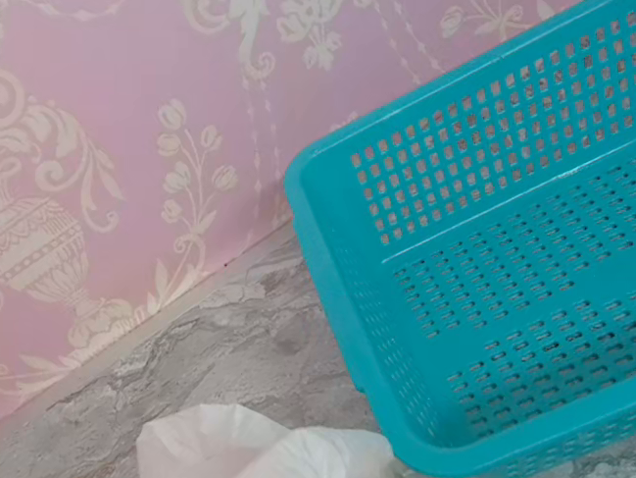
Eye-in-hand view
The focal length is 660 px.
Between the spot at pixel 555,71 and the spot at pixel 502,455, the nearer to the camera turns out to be the spot at pixel 502,455.
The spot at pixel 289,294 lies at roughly 56.1 cm from the camera.
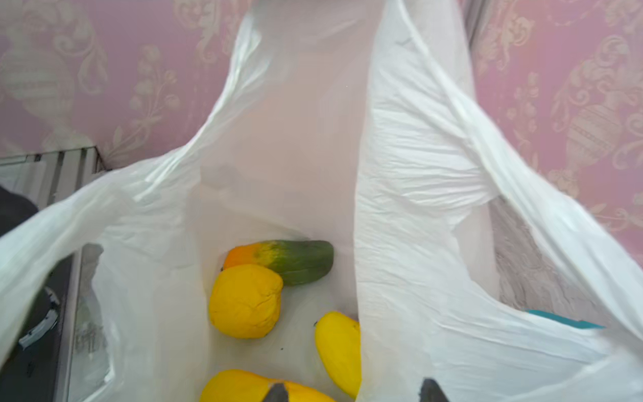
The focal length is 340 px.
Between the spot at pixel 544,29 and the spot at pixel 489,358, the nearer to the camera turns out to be the spot at pixel 489,358.
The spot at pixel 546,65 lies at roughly 60.3 cm from the camera.
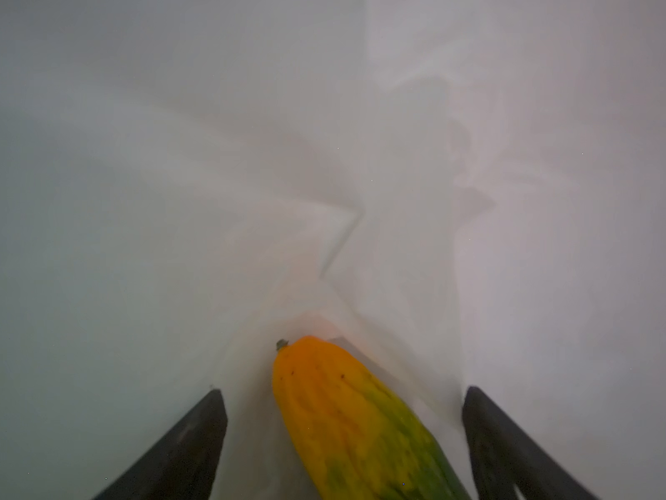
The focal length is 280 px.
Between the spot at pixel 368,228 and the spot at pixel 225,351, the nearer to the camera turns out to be the spot at pixel 225,351.
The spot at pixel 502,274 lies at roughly 21.0 cm from the camera.
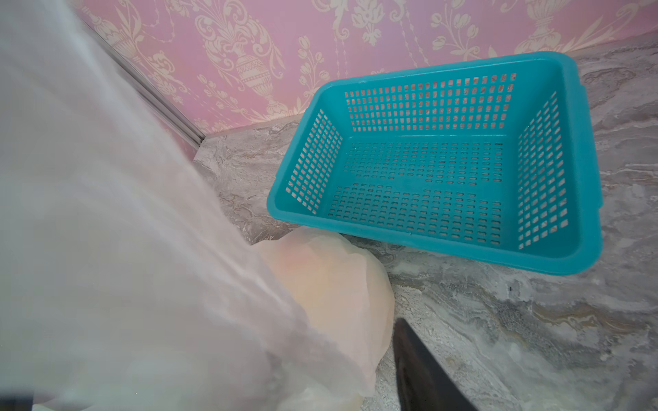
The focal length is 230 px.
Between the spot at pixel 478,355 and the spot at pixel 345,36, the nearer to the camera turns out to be the spot at pixel 478,355.
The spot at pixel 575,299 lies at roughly 25.4 cm from the camera.
